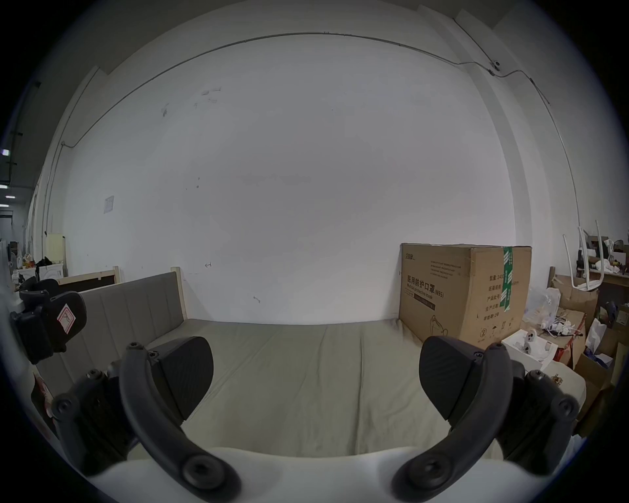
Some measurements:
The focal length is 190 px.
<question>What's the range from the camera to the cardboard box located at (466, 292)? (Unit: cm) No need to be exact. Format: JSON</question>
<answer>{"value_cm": 52}</answer>
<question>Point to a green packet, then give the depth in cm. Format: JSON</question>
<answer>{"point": null, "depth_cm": null}</answer>
